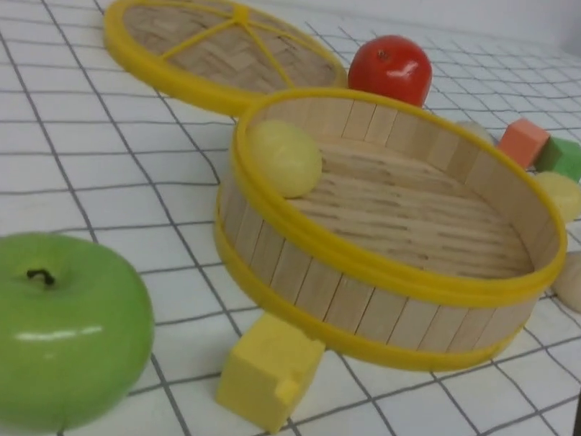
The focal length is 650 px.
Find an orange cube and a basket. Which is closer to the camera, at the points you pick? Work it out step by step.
Orange cube: pixel (525, 138), depth ≈ 62.1 cm
Basket: pixel (397, 301), depth ≈ 32.8 cm
Compare the depths: 32.8 < 62.1
Closer: basket
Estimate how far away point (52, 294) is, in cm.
23.4
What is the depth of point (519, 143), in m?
0.628
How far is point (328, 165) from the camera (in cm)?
45.2
